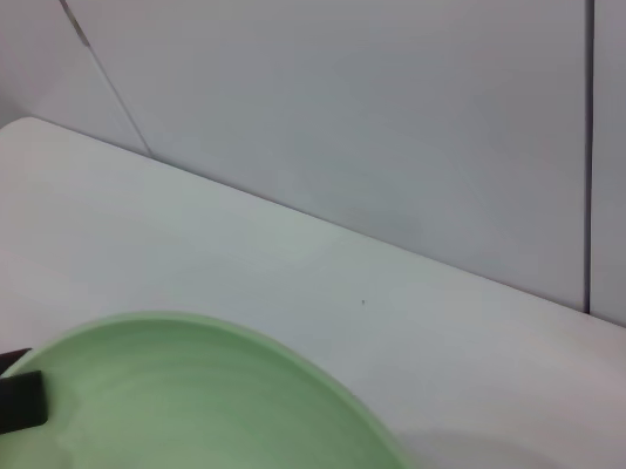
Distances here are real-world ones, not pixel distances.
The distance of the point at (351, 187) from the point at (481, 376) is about 0.15 m.
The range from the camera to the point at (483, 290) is 0.46 m.
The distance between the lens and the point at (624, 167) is 0.33 m.
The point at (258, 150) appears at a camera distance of 0.52 m.
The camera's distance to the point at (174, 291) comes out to 0.53 m.
